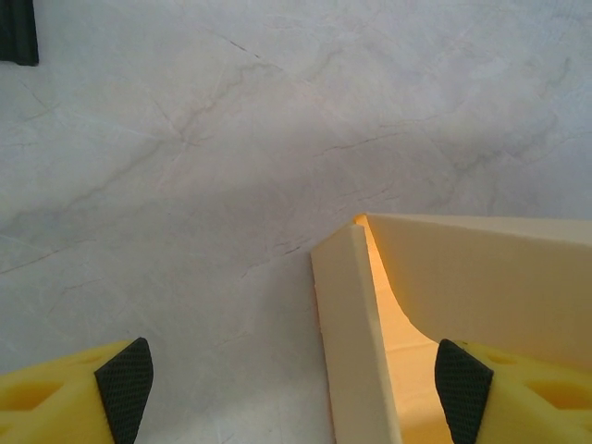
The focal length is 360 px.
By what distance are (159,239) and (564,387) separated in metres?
0.135

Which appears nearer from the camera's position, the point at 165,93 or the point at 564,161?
the point at 165,93

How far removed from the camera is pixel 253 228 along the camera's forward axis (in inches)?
6.54

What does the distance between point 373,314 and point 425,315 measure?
0.057 feet

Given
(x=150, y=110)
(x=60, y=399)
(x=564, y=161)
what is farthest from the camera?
(x=564, y=161)

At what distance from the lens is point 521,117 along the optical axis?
28.8 cm

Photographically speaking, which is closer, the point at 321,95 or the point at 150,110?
the point at 150,110

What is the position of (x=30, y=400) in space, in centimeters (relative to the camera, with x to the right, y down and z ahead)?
(-5.0, 3.4, 7.0)

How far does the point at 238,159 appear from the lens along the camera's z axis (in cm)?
17.4

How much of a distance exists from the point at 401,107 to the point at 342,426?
18.7 cm

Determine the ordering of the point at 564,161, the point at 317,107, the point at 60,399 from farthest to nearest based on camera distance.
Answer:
the point at 564,161 > the point at 317,107 > the point at 60,399

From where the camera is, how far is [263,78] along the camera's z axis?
0.643 ft

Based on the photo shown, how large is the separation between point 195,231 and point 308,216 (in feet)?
0.182

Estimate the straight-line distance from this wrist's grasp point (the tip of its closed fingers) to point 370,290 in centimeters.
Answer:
4.6

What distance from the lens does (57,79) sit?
0.152 meters

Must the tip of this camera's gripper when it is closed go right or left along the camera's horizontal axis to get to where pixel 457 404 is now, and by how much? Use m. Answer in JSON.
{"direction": "right", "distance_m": 0.037}

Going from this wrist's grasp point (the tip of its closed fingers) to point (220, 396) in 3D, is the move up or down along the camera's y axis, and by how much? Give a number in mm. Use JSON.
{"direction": "down", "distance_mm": 31}

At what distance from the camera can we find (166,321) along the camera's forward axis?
13.9cm

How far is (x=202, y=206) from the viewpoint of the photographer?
16.0cm

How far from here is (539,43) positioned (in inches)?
13.48

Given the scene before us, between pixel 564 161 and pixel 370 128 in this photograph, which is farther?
pixel 564 161

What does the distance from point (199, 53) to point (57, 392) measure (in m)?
0.169

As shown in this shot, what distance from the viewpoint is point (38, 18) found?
0.515 ft

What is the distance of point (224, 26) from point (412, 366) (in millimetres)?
201

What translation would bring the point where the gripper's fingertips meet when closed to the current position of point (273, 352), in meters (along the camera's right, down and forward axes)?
(-0.008, 0.019, 0.059)

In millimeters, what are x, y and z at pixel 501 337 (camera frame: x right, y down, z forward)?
(54, 29, 91)

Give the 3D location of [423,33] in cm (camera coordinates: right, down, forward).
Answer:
(9.9, -14.2, 27.0)
